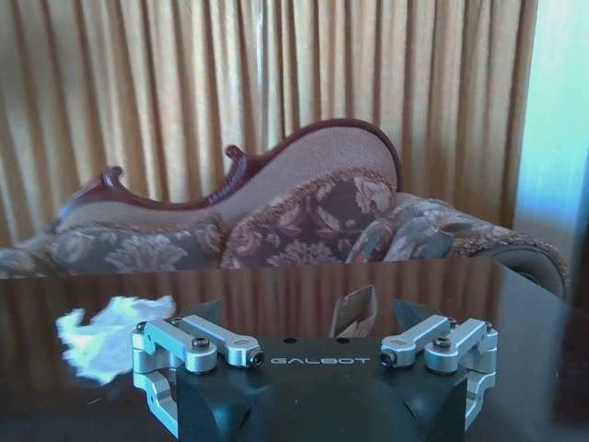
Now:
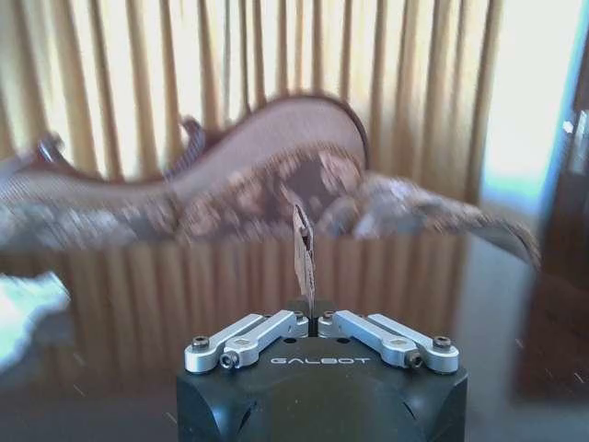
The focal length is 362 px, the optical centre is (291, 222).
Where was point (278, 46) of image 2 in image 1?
[312, 76]
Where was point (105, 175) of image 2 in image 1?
[157, 200]
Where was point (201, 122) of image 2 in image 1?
[242, 149]
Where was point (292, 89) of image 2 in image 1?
[325, 115]
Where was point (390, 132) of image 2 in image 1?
[422, 152]
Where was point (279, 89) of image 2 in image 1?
[313, 116]
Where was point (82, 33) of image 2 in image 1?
[138, 75]
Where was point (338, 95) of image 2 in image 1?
[370, 118]
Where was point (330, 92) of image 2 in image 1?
[363, 116]
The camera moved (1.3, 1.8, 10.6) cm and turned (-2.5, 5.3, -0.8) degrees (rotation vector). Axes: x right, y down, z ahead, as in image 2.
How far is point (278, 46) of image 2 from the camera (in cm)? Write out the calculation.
In image 1: (312, 76)
Lens distortion: small
With the camera's turn undone = (312, 76) rotated by (2.5, -5.3, 0.8) degrees = (281, 58)
Parallax in y = 58 - 46 = 12 px
Pixels from centre = 58 - 222 = -164 px
Depth = (focal length * move down - pixels from centre * move ahead) / parallax = (362 * 1.8 - (-164) * 10.6) / 12 = (651.6 - (-1738.4)) / 12 = 2390 / 12 = 199.2 cm
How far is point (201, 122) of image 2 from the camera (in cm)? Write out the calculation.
In image 1: (242, 149)
Lens distortion: small
With the camera's turn undone = (242, 149) rotated by (2.5, -5.3, 0.8) degrees = (208, 130)
Parallax in y = 130 - 122 = 8 px, too small to triangulate
Estimated depth ≈ 200.7 cm
